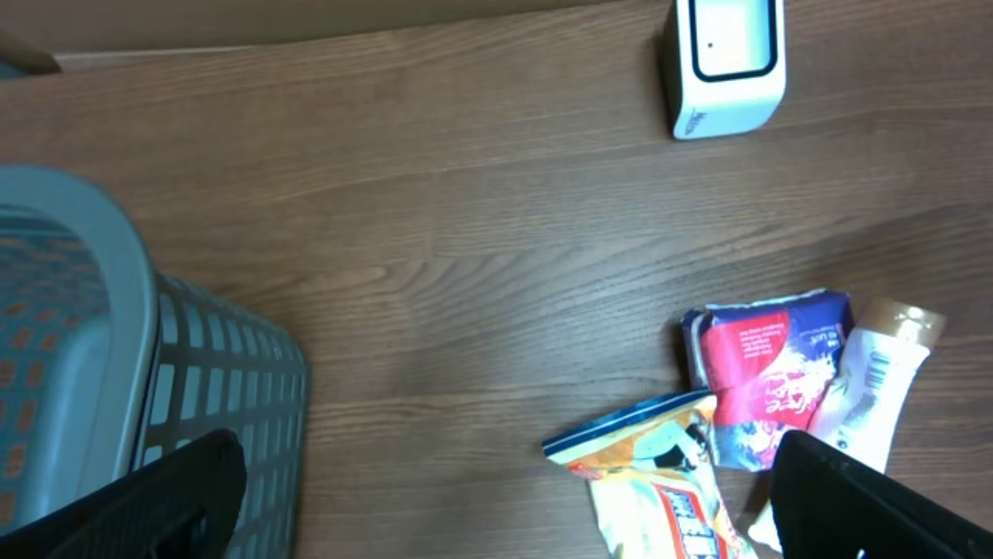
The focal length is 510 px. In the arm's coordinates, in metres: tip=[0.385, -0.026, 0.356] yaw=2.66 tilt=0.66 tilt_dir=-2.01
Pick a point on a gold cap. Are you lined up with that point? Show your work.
Gold cap: pixel (894, 319)
Going straight down, the gripper lands at: (510, 402)
Offset right in the image ≈ 0.272 m
Offset up in the image ≈ 0.061 m
Image right, in the arm's axes = (cos(yaw), sin(yaw)) = (cos(2.66), sin(2.66)) = (-0.886, 0.463)
Image up, in the arm's axes = (-sin(yaw), cos(yaw)) = (-0.463, -0.886)
Move = offset right × image right + offset up × image up = 0.272 × (-0.886, 0.463) + 0.061 × (-0.463, -0.886) = (-0.269, 0.072) m
Target = tip + move = (0.385, -0.026) + (-0.269, 0.072) = (0.116, 0.046) m
Distance to move = √((-0.269)² + 0.072²) = 0.278 m
Lined up (within 0.02 m)? 0.278 ≥ 0.02, so no
